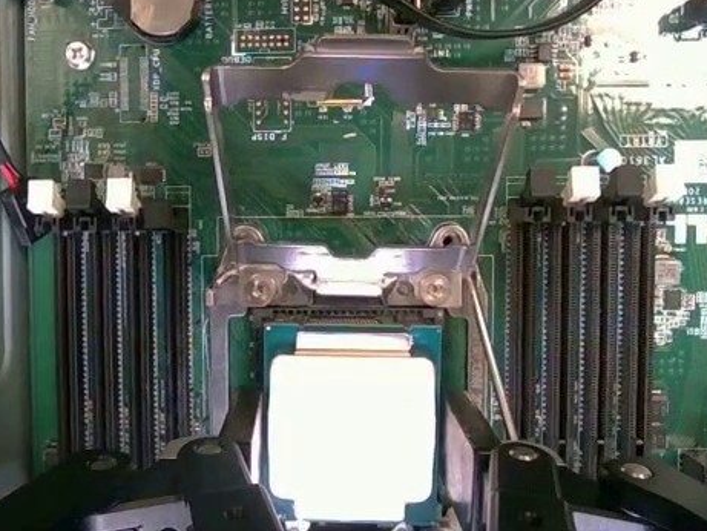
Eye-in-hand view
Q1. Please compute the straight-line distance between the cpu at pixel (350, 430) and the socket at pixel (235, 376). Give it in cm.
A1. about 3.9cm

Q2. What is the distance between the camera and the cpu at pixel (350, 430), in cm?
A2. about 14.8cm

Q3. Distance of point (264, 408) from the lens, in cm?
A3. about 14.9cm

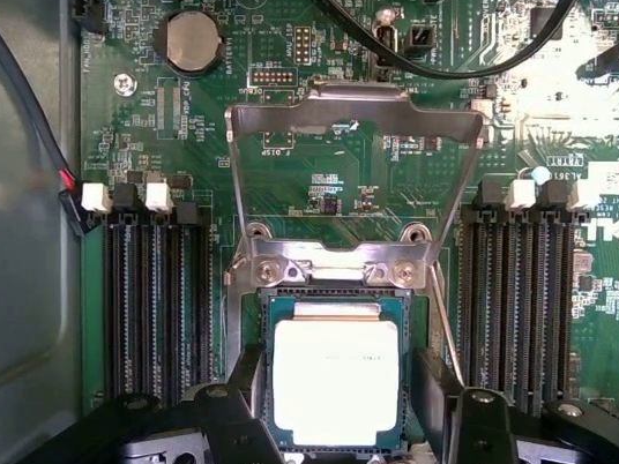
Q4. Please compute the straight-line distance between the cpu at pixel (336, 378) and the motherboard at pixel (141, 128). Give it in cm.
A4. about 11.0cm

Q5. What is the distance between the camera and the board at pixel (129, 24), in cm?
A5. about 15.9cm

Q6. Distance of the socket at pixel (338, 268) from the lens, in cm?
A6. about 15.5cm

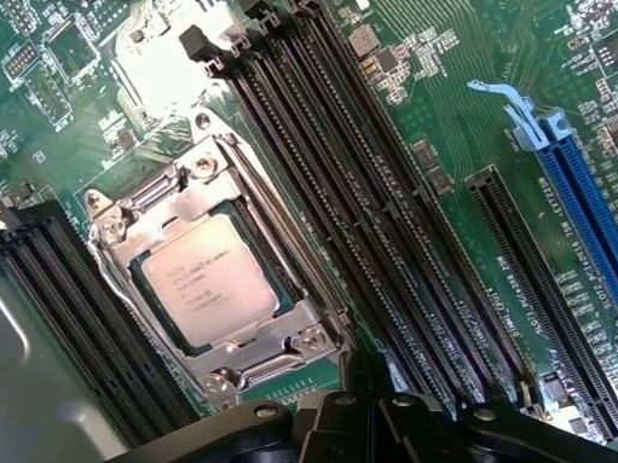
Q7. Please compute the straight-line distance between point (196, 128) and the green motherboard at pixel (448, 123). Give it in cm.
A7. about 8.1cm

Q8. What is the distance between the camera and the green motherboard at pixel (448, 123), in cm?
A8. about 13.7cm

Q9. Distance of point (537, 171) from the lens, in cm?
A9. about 13.3cm

